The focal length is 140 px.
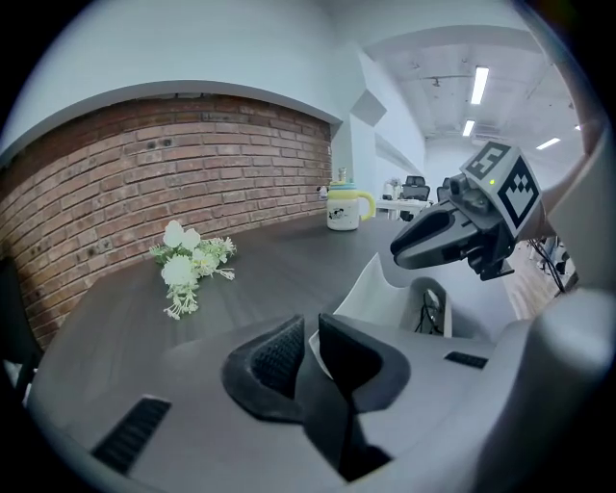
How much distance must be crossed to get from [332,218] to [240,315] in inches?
16.29

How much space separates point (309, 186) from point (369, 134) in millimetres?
729

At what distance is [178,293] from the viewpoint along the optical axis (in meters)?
0.183

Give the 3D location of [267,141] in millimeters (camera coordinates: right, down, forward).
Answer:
(-231, -574, 680)

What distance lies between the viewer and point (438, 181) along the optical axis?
13.496 feet

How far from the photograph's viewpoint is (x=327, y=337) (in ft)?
0.283

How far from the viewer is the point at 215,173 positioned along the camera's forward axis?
55.9 centimetres

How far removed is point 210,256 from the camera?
25.4 centimetres

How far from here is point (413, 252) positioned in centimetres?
14.8

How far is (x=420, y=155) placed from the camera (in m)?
3.031

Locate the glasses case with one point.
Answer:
(385, 288)

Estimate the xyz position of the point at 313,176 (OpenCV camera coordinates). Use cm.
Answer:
(2.9, -48.6, 96.5)

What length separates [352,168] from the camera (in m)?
0.951

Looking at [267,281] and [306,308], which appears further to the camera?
[267,281]

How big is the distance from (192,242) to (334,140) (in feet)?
3.825

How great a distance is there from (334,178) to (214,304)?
1150mm

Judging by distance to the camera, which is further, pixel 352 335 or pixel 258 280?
pixel 258 280

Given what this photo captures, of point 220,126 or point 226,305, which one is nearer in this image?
point 226,305
